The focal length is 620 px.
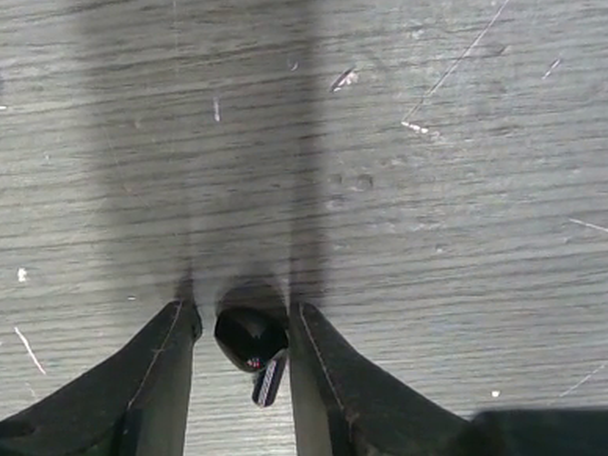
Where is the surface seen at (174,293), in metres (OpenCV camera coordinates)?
(-0.031, 0.016, 0.144)

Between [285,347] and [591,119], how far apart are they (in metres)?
0.08

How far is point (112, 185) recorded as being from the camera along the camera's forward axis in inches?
5.03

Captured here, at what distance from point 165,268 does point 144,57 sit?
0.05 m

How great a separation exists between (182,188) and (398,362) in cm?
7.2

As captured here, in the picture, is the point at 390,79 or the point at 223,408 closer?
the point at 390,79

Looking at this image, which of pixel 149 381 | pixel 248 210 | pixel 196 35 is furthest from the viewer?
pixel 248 210

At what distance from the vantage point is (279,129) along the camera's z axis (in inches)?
4.85

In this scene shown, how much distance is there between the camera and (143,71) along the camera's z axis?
0.378 feet

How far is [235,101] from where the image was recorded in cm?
12.0

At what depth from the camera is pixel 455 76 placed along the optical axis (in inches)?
4.71

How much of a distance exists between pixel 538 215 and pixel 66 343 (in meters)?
0.12

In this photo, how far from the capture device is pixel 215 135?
0.404ft

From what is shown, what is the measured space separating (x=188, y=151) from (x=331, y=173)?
0.097 feet

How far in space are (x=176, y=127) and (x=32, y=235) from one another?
0.142 ft

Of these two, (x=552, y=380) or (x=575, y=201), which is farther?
(x=552, y=380)

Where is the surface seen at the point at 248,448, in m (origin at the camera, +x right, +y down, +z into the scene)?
(-0.016, 0.063, 0.175)

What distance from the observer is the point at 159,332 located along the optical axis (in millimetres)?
115

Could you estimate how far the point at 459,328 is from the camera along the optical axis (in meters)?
0.15

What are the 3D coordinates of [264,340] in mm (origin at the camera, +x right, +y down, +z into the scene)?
(-10, 27, 145)

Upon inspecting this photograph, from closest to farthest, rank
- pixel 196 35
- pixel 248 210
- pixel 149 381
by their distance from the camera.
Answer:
pixel 149 381
pixel 196 35
pixel 248 210

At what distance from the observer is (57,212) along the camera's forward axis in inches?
5.14

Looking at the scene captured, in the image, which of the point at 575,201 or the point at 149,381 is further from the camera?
the point at 575,201
